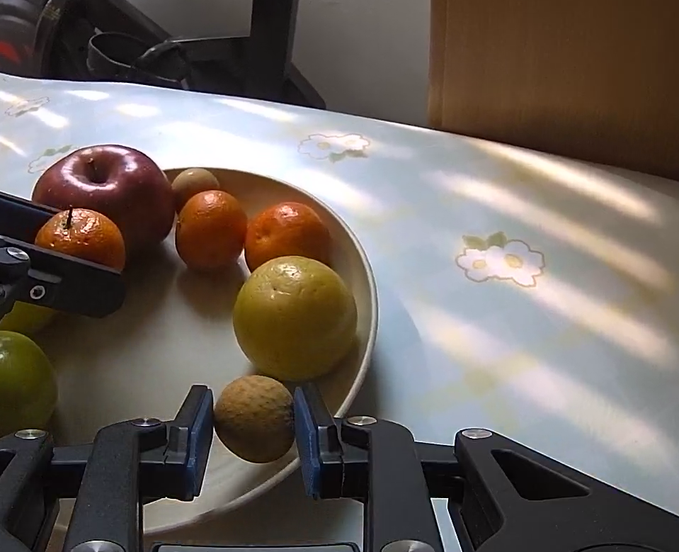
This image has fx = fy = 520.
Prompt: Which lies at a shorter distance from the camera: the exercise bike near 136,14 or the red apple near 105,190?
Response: The red apple is in front.

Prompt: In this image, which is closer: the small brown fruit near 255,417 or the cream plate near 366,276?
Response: Pretty sure it's the small brown fruit.

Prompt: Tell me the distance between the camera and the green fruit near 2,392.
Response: It's about 160mm away.

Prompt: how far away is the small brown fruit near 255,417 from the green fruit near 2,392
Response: Somewhere around 104mm.

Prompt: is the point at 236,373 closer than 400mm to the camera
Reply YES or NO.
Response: YES

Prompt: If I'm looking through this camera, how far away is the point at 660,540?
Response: About 55mm.

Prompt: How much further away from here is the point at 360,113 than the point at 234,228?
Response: Around 837mm deeper.

